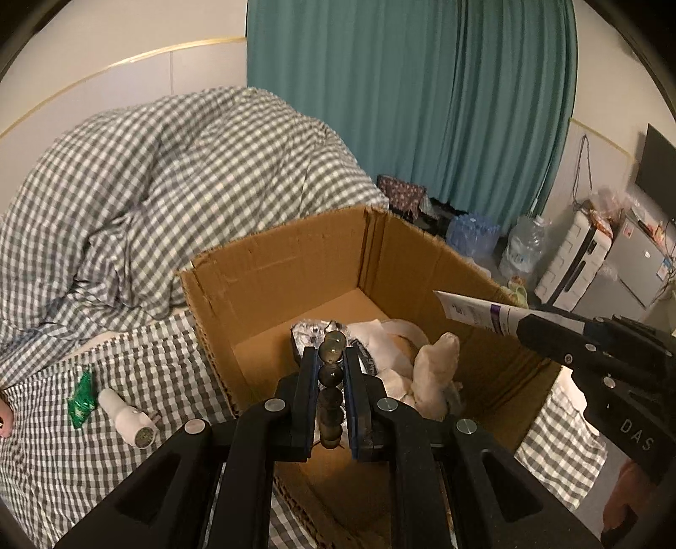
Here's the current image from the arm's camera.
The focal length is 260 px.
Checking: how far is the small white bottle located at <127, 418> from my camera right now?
approx. 0.200 meters
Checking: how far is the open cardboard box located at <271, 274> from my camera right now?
approx. 0.278 meters
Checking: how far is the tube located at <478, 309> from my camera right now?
approx. 0.151 meters
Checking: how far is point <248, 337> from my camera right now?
approx. 0.322 meters
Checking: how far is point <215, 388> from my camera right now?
approx. 0.277 meters
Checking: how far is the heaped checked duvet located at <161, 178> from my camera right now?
approx. 0.291 meters
